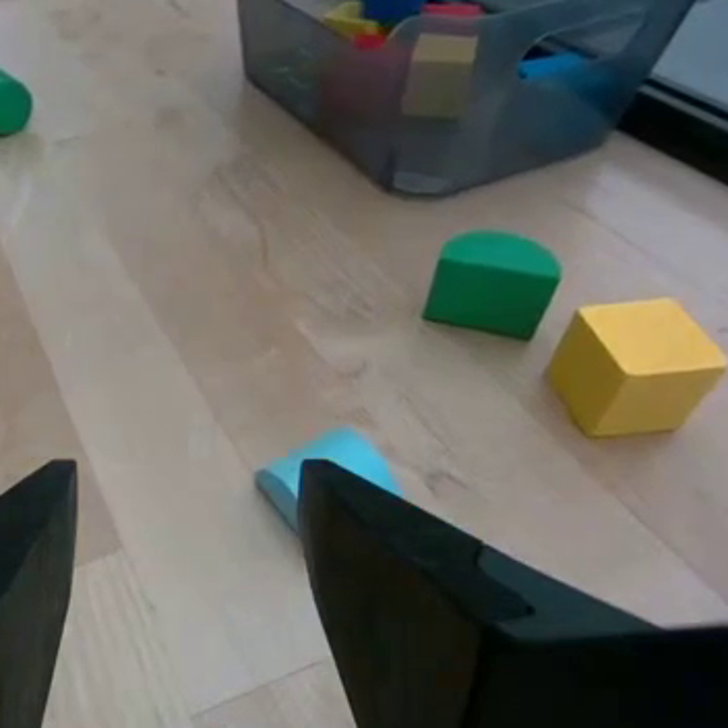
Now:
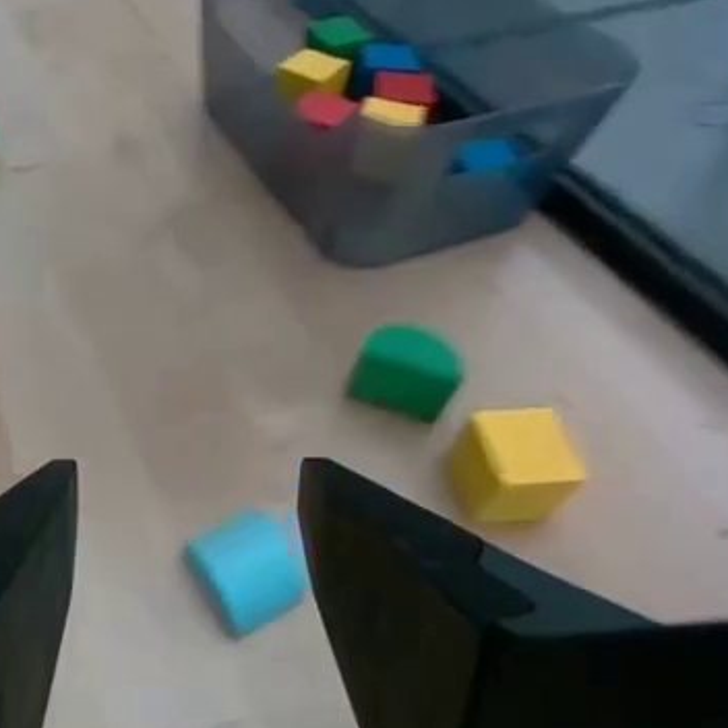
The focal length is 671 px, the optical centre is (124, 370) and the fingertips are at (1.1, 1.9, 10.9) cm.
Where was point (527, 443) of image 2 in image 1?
[648, 335]
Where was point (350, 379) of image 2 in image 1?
[428, 301]
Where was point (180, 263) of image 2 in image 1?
[230, 214]
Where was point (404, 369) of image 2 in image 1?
[490, 271]
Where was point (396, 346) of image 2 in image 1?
[477, 251]
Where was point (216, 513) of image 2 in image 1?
[288, 442]
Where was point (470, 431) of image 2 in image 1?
[578, 327]
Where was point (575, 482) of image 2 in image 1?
[716, 371]
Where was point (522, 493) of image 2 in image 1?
[649, 387]
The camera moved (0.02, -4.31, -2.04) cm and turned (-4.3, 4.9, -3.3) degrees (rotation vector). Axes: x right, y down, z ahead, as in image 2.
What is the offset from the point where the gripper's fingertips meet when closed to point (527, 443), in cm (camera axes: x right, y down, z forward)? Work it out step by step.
Match in image 1: (648, 335)
Lens distortion: small
With the camera's turn undone = (648, 335) rotated by (4.3, -4.9, 3.3) degrees = (566, 315)
Disparity in y = 315 − 443 = -128 px
Pixels from centre = 315 − 370 = -55 px
Depth = (focal length × move down − pixels from centre × move ahead) / disparity = (671 × (-4.31) − (-55) × (-2.04)) / (-128) = (-2892.01 − 112.2) / (-128) = -3004.21 / (-128) = 23.5 cm
Right of the camera ≈ 14.3 cm
Down from the camera ≈ 2.6 cm
From the fingertips = (right, down, depth) − fingertips = (14.3, 2.6, 23.5) − (1.1, 1.9, 10.9) = (13.2, 0.7, 12.6) cm
Between the fingers? no
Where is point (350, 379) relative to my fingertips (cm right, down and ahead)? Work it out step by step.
Match in image 1: (428, 301)
Lens distortion: small
With the camera's turn undone = (428, 301) rotated by (4.3, -4.9, 3.3) degrees = (369, 269)
Disparity in y = 269 − 379 = -110 px
Pixels from centre = 269 − 370 = -101 px
Depth = (focal length × move down − pixels from centre × move ahead) / disparity = (671 × (-4.31) − (-101) × (-2.04)) / (-110) = (-2892.01 − 206.04) / (-110) = -3098.05 / (-110) = 28.2 cm
Right of the camera = (x − centre x) × depth / focal length = (350 − 124) × 28.2 / 671 = 9.5 cm
Down from the camera = (y − centre y) × depth / focal length = (379 − 370) × 28.2 / 671 = 0.4 cm
From the fingertips = (right, down, depth) − fingertips = (9.5, 0.4, 28.2) − (1.1, 1.9, 10.9) = (8.4, -1.5, 17.3) cm
Between the fingers? no
